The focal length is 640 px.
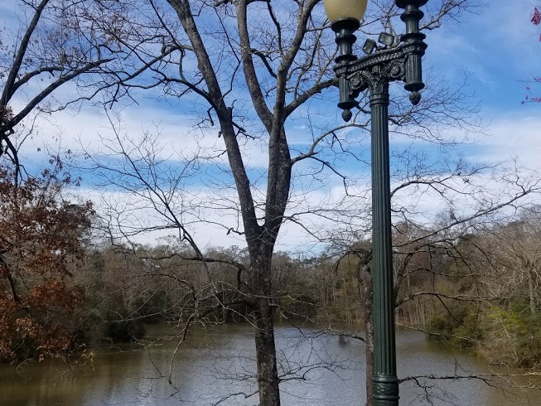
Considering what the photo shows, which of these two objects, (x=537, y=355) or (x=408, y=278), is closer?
(x=408, y=278)

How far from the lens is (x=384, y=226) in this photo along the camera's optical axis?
15.5ft

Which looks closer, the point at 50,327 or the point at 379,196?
the point at 379,196

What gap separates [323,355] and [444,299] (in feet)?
13.0

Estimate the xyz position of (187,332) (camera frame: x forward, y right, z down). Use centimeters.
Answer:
(957, -126, 198)

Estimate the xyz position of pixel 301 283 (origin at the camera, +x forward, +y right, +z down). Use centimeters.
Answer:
(964, 46, 122)

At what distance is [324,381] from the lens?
68.4 ft

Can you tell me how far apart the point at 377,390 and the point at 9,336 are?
26.0 feet

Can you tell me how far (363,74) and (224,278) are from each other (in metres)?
4.75

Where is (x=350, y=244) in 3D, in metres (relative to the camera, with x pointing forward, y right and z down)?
(9.28, 1.14, 0.60)

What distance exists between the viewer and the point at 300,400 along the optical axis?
715 inches

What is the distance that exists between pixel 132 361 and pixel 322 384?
42.2ft

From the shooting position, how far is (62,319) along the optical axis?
15.6 m

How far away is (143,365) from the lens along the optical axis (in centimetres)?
2656

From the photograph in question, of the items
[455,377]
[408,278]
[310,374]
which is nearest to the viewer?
[455,377]

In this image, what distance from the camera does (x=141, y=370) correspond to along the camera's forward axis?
25.1 m

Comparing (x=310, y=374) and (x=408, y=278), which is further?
(x=310, y=374)

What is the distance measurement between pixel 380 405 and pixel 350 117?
2231 millimetres

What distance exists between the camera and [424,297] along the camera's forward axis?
18.3 m

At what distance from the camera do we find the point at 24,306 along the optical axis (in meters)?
9.96

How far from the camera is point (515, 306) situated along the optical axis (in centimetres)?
2793

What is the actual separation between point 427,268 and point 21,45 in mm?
7838

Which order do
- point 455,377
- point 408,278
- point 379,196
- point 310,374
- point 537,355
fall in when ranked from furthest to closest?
1. point 537,355
2. point 310,374
3. point 408,278
4. point 455,377
5. point 379,196
